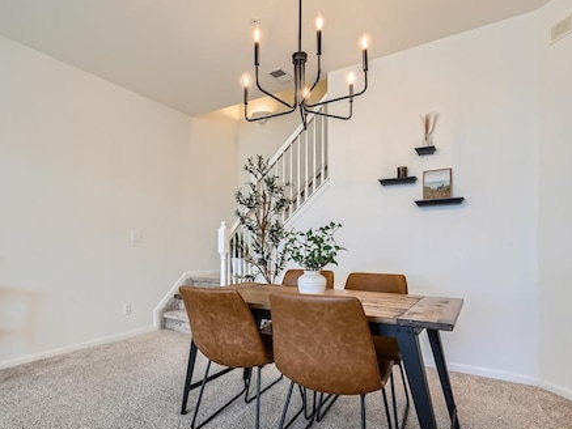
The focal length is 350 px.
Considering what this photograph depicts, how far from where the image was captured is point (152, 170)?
14.0 ft

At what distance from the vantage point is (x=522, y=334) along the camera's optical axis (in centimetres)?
279

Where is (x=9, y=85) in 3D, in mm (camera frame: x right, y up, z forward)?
(-2411, 1118, 2993)

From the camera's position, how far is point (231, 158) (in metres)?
5.63

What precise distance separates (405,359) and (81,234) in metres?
3.28

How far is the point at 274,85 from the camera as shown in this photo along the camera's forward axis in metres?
3.97

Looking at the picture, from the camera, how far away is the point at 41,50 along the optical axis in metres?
3.18

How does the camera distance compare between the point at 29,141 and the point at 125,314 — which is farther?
the point at 125,314

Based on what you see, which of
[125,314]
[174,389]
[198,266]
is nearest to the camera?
[174,389]

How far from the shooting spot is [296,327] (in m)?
1.55

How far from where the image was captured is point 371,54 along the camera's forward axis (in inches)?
134

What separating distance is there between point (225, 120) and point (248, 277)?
2689 millimetres

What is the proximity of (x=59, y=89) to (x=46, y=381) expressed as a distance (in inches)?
104

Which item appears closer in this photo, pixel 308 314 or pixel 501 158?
pixel 308 314

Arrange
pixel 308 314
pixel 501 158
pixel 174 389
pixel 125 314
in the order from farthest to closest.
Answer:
pixel 125 314 → pixel 501 158 → pixel 174 389 → pixel 308 314

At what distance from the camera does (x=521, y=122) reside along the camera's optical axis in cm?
289

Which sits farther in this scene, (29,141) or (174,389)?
(29,141)

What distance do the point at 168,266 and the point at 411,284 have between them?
9.58 ft

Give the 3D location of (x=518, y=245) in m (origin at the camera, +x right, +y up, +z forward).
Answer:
(1.77, -0.25, 2.84)

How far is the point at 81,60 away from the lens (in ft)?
11.0

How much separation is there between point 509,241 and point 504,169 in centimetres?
56

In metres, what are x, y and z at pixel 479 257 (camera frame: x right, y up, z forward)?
(1.55, -0.35, 2.97)

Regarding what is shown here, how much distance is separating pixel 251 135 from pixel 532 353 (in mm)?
4461
